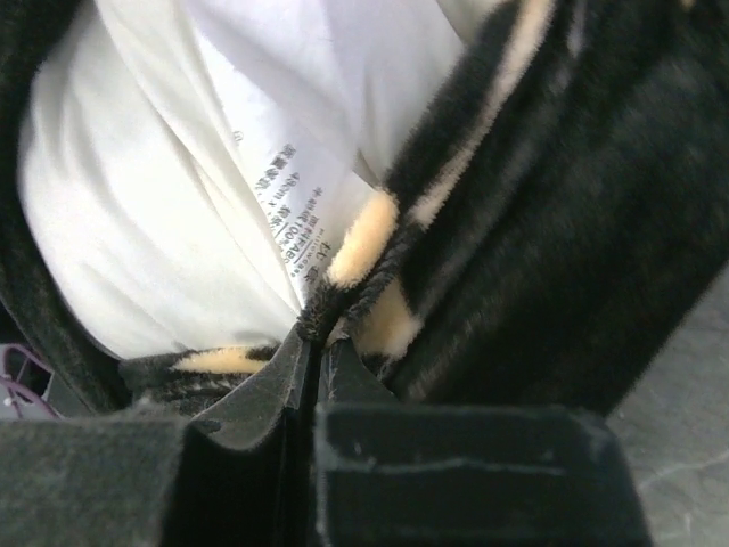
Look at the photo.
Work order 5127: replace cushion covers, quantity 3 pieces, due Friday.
Q1. If I'm looking through this camera, how far away is the pillow at pixel [148, 228] (m)? Leave out the unit.
A1. 0.153

Q2. Which is further into the scene, the spot at [407, 104] or the spot at [137, 396]?
A2. spot at [137, 396]

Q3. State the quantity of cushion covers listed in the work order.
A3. The work order lists 3 pieces.

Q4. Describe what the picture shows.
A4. A gripper pinches the edge of a fuzzy black and tan cover, with a white cushion and its printed label showing through the opening.

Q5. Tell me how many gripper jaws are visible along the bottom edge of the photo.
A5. There are two gripper jaws.

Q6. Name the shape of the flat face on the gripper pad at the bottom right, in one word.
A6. Rectangular

